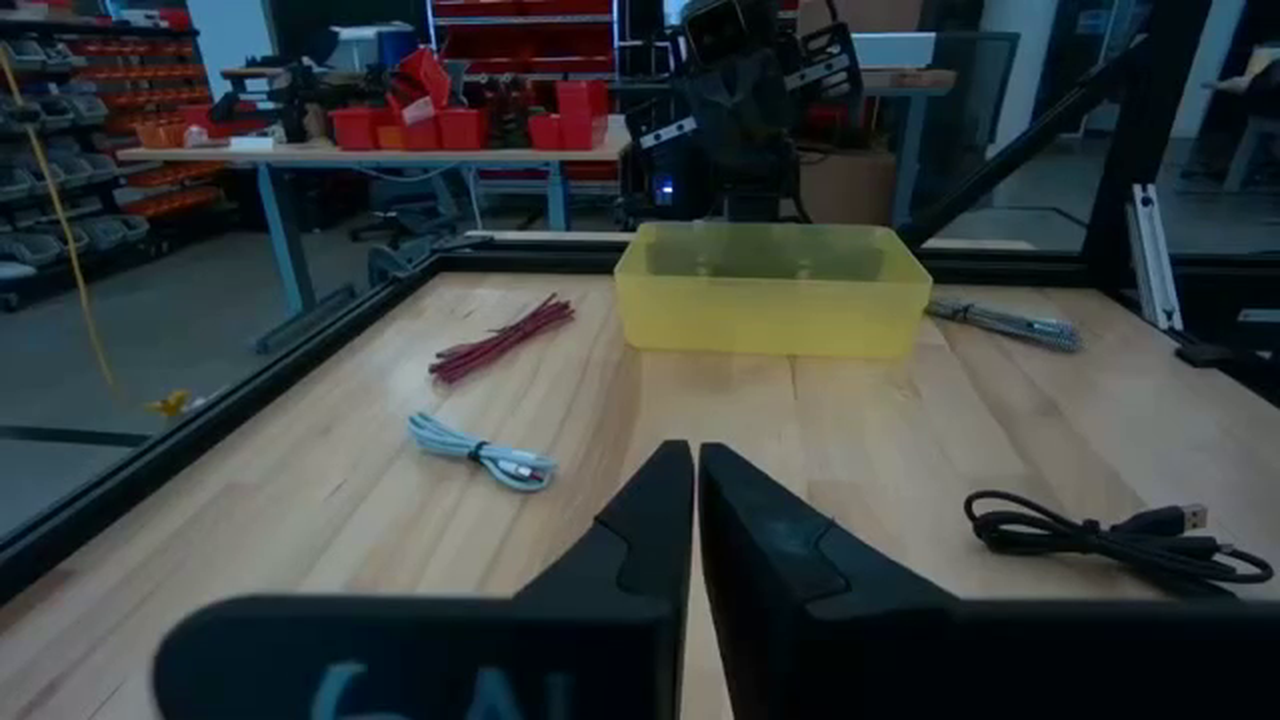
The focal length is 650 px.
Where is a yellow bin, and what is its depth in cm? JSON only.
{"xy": [731, 287], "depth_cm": 52.0}
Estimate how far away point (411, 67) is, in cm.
225.4
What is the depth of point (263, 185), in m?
2.636
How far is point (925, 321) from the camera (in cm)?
60.7
